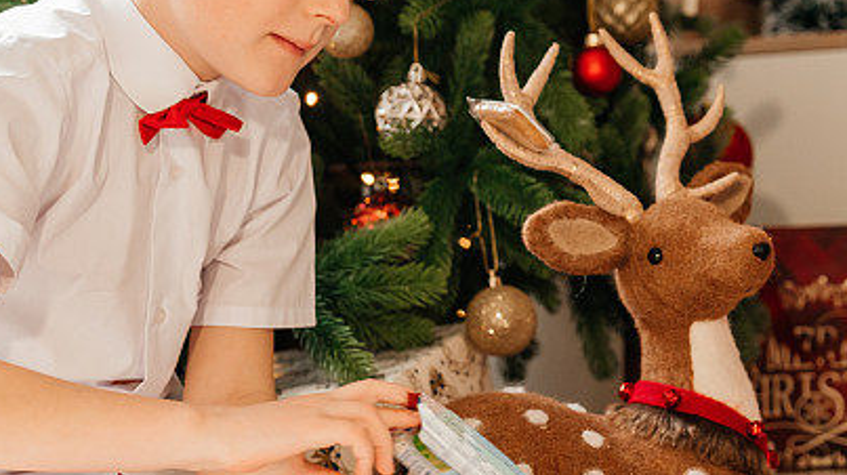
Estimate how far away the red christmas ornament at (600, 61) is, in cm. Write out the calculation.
Opposite edges: (596, 32), (596, 96)
True size ≈ 6.5 cm
Apparent size = 96 - 32 = 64 px
Focal length ≈ 1610 px
Depth = focal length · true size / apparent size = 1610 · 6.5 / 64 = 163.5 cm
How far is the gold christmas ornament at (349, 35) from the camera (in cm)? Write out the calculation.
Opposite edges: (364, 9), (333, 57)
True size ≈ 5.5 cm
Apparent size = √((364 - 333)² + (57 - 9)²) = 57 px
Depth = focal length · true size / apparent size = 1610 · 5.5 / 57 = 155.4 cm
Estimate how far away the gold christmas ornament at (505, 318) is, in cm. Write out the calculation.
Opposite edges: (496, 279), (496, 357)
True size ≈ 7.5 cm
Apparent size = 357 - 279 = 78 px
Depth = focal length · true size / apparent size = 1610 · 7.5 / 78 = 154.8 cm
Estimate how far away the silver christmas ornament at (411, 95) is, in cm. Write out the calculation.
Opposite edges: (411, 63), (411, 135)
True size ≈ 6.7 cm
Apparent size = 135 - 63 = 72 px
Depth = focal length · true size / apparent size = 1610 · 6.7 / 72 = 149.8 cm
